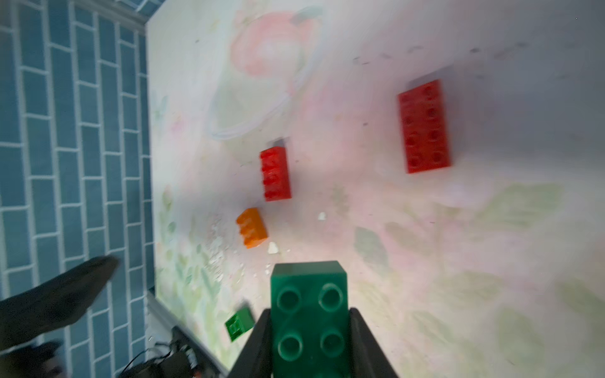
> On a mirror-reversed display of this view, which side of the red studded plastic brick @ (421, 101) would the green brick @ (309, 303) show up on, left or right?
right
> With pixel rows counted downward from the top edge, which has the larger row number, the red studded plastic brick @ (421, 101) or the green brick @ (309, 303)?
the green brick
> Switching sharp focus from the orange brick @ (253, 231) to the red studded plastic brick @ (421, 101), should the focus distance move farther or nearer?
nearer
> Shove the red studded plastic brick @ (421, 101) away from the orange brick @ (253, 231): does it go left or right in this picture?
right
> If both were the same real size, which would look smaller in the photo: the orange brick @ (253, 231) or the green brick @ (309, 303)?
the orange brick
